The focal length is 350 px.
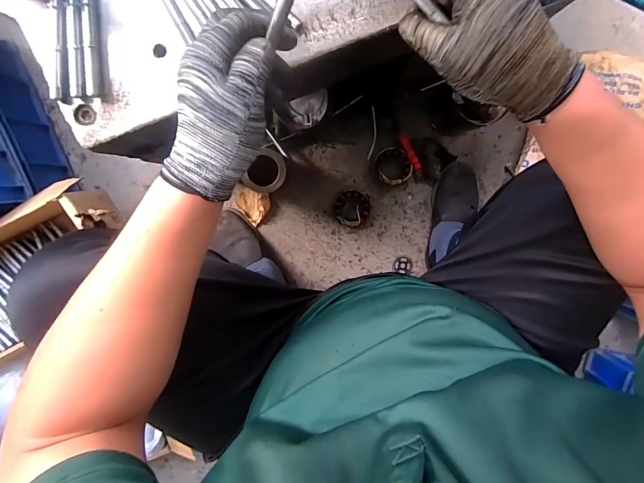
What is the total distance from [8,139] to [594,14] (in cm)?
127.6

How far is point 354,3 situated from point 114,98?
0.270 metres

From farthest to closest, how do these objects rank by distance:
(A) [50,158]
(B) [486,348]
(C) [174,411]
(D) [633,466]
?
(A) [50,158], (C) [174,411], (B) [486,348], (D) [633,466]

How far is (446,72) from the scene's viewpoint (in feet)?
0.816

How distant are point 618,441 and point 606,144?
7.98 inches

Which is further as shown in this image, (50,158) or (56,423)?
(50,158)

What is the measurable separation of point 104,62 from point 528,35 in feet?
1.288

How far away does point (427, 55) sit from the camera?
0.254m

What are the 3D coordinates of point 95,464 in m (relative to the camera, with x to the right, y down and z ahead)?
(-0.163, 0.161, 0.285)

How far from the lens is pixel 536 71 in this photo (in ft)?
0.756

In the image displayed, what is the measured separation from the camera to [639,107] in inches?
23.43

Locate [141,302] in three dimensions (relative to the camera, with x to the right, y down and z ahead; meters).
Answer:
(-0.148, 0.049, 0.312)

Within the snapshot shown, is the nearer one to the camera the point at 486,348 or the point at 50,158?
the point at 486,348

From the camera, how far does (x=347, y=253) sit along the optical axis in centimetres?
84.9

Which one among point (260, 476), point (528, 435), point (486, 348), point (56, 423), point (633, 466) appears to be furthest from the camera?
point (486, 348)

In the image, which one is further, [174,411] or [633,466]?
[174,411]

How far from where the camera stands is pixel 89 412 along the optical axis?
0.308 m

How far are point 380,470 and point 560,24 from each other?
3.164ft

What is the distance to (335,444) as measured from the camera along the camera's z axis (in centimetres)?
28.3

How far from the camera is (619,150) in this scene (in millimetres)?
245

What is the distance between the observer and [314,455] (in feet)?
0.880

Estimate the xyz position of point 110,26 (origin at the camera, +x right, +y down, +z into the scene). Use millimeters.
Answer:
(-212, -219, 359)

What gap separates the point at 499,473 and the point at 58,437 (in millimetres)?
319
